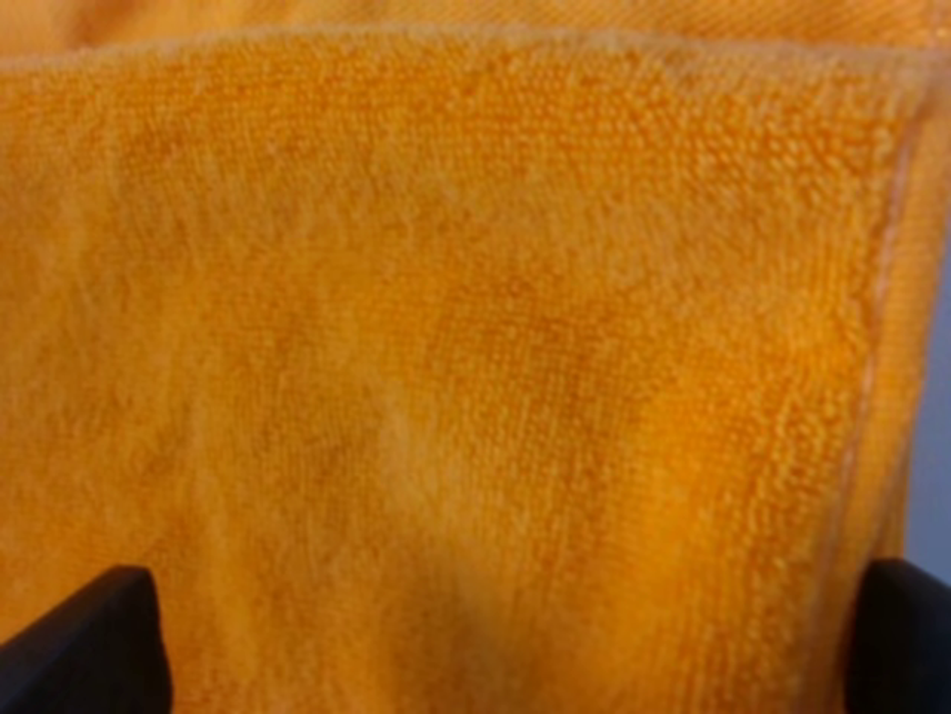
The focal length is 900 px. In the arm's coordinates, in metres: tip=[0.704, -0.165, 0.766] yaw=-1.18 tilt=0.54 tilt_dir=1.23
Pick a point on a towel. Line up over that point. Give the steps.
Towel: at (477, 327)
Where the gripper would land: (544, 548)
Gap right in the image ≈ -0.011 m
Gap up in the image ≈ 0.034 m
Image right, in the arm's axes = (cos(yaw), sin(yaw)) = (cos(-1.18), sin(-1.18)) = (0.381, -0.925)
Image up, in the arm's axes = (-sin(yaw), cos(yaw)) = (0.925, 0.381)
Move = gap right · image right + gap up · image up = -0.011 · (0.381, -0.925) + 0.034 · (0.925, 0.381) = (0.027, 0.023) m
Goal = tip + move = (0.704, -0.165) + (0.027, 0.023) = (0.731, -0.142) m
Length of the move = √(0.027² + 0.023²) = 0.035 m
Lined up to begin with (within 0.02 m)? 0.035 ≥ 0.02, so no
